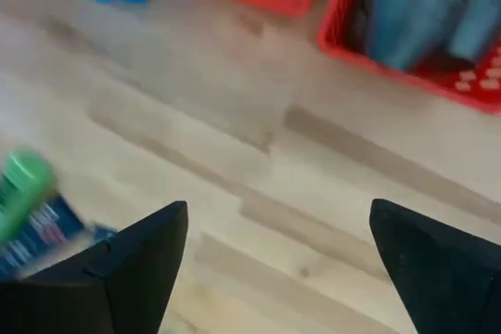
Would pushing the green bottle near [2, 208] toward the gripper mean moving it rightward in the camera's view? yes
With col = 1 - int(2 * x / width), which index would the red basket near [484, 87] get, column 0 or column 1? column 0
